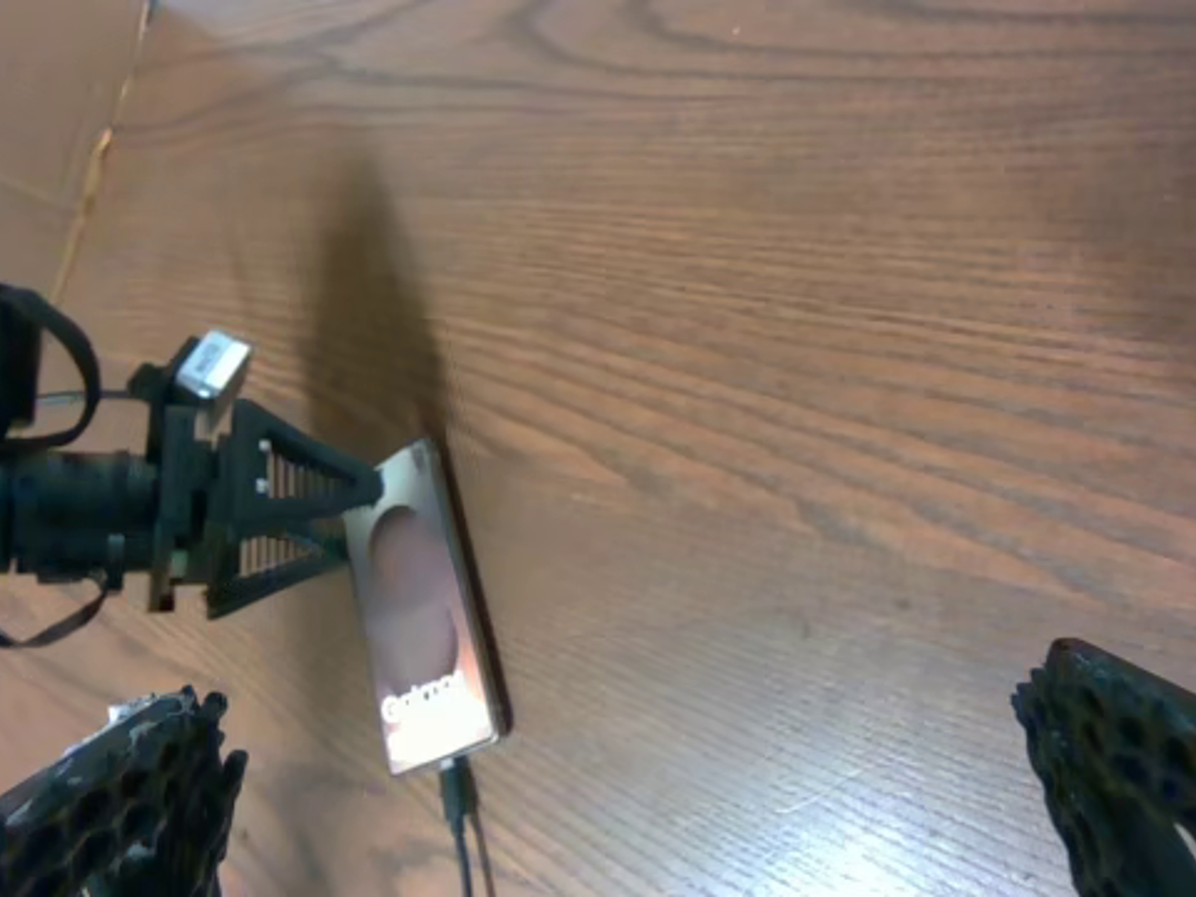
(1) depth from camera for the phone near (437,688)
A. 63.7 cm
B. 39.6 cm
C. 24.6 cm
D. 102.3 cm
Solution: B.
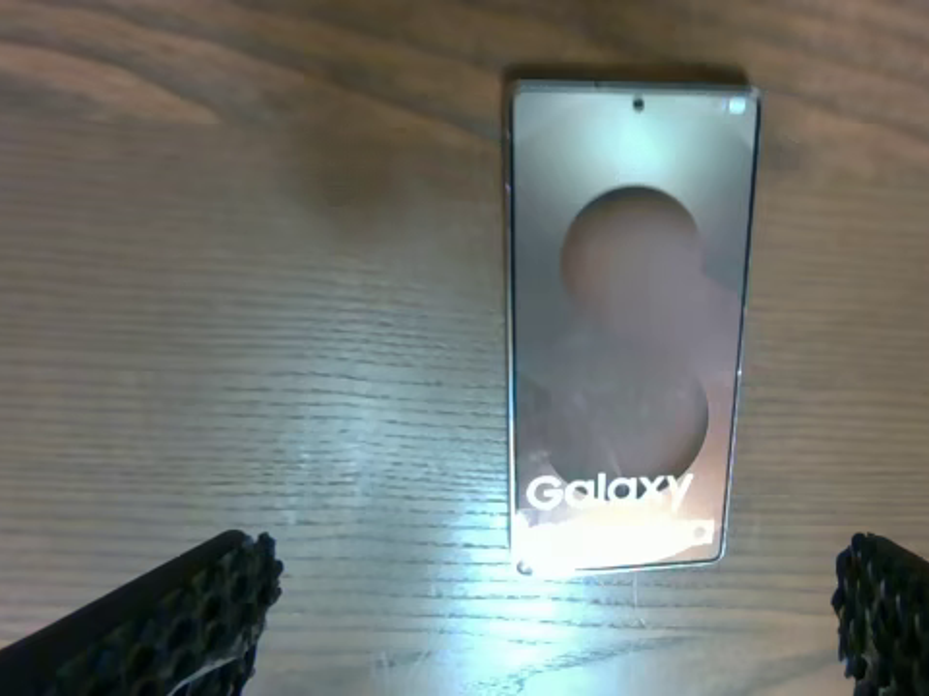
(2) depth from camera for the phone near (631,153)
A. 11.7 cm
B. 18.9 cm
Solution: B.
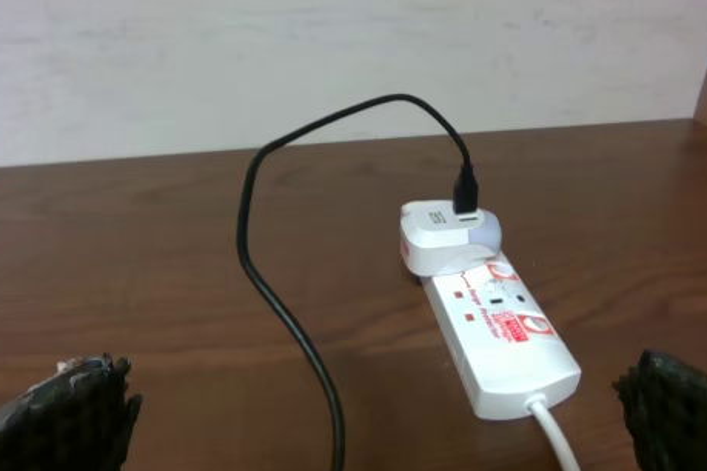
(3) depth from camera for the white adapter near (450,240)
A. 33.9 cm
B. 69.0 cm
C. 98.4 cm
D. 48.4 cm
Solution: A.
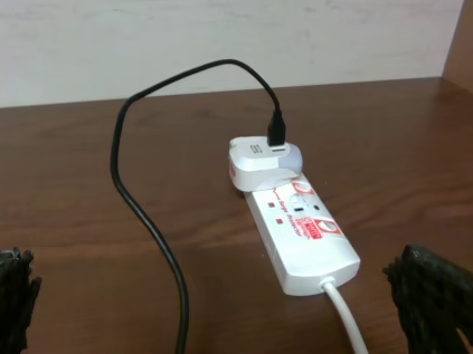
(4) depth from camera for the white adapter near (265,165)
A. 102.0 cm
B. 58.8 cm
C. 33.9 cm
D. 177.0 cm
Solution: C.
